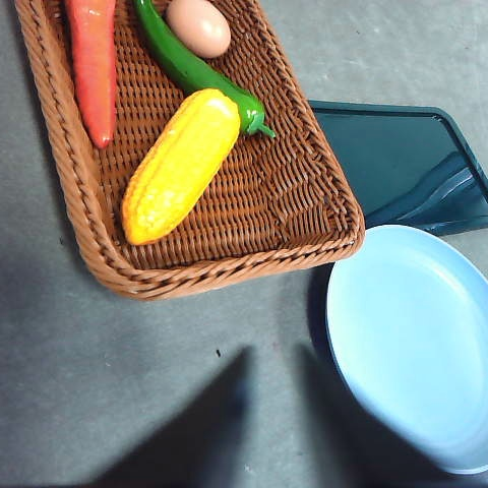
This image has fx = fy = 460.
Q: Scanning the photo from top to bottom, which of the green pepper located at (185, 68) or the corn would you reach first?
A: the green pepper
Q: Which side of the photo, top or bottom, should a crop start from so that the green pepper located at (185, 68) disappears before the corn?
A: top
